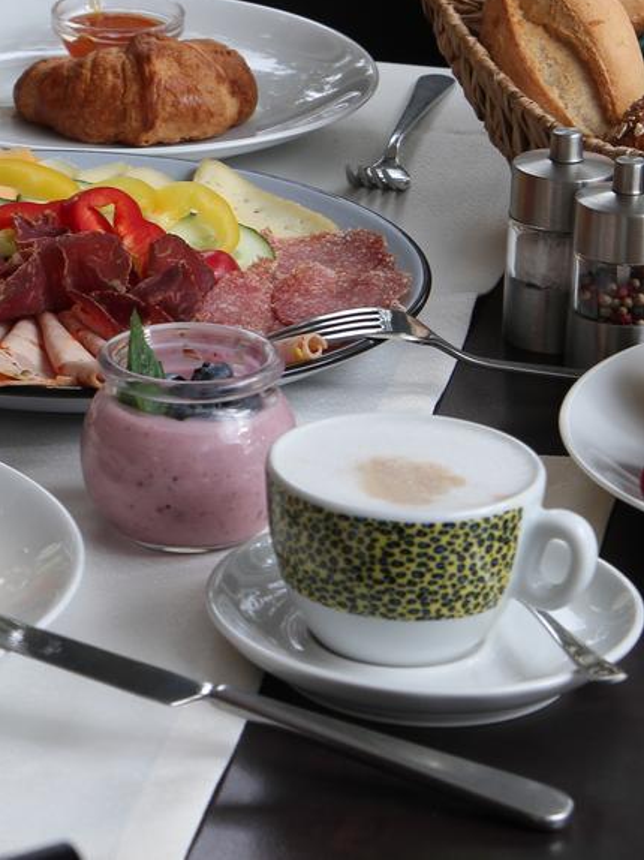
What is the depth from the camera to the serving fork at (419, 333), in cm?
111.5
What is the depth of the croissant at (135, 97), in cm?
149.8
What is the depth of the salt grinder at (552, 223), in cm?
117.3
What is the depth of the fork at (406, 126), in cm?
148.2
